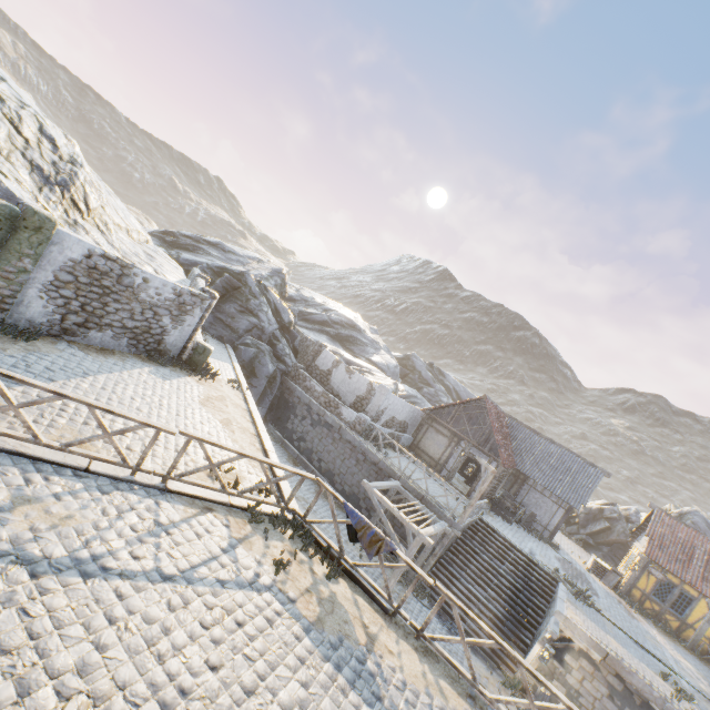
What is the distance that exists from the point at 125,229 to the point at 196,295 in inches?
486

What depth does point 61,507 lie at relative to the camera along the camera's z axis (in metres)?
5.58

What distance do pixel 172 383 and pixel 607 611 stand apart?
22127 mm

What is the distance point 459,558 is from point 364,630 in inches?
494

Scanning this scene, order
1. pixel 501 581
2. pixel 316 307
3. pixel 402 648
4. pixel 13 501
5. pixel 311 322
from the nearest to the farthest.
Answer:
pixel 13 501 < pixel 402 648 < pixel 501 581 < pixel 311 322 < pixel 316 307

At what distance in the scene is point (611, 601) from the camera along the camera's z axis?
19125mm

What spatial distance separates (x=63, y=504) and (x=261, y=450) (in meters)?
6.08

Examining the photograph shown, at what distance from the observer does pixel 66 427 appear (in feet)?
23.9

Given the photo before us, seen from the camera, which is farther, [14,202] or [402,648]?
[14,202]

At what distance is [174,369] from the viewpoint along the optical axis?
13.6m

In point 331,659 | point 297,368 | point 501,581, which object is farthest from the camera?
point 297,368

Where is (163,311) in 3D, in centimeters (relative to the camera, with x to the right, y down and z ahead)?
(-695, -159, 1289)

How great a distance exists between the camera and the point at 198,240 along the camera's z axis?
31219 millimetres

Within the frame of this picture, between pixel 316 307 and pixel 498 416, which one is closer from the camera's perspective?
pixel 498 416

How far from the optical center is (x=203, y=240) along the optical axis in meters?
31.3

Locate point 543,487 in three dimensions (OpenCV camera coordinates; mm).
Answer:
(13044, 9196, 24625)

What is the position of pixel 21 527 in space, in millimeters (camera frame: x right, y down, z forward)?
(-4644, 2403, 4945)

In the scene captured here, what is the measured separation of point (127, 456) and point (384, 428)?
54.5 ft

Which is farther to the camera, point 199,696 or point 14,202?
point 14,202

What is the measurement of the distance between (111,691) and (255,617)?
223cm

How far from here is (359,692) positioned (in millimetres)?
5598

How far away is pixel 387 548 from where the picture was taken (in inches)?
315

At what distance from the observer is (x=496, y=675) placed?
13477 mm
